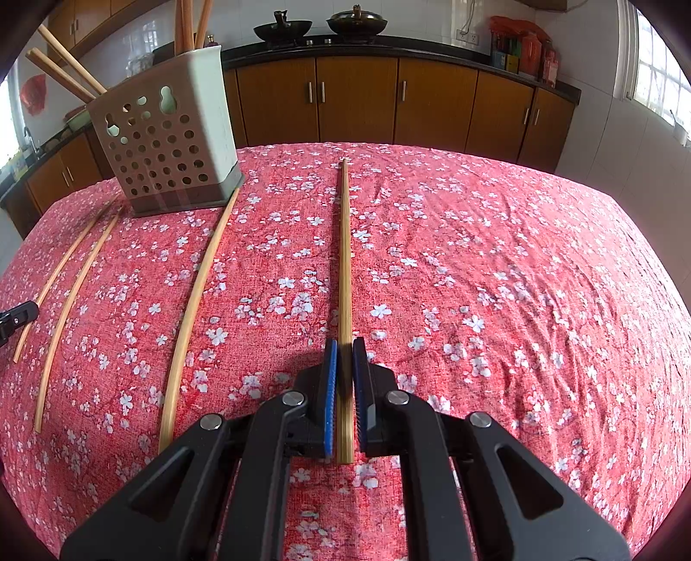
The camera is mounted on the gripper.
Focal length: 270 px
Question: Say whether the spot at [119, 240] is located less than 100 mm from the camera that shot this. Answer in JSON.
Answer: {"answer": false}

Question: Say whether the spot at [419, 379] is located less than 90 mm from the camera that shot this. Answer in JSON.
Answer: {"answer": false}

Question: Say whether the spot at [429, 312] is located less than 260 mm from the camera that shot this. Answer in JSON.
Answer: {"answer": true}

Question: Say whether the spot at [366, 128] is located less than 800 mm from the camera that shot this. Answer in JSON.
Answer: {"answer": false}

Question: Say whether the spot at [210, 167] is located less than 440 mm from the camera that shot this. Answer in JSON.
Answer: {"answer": true}

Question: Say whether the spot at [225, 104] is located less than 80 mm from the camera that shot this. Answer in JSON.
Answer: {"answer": false}

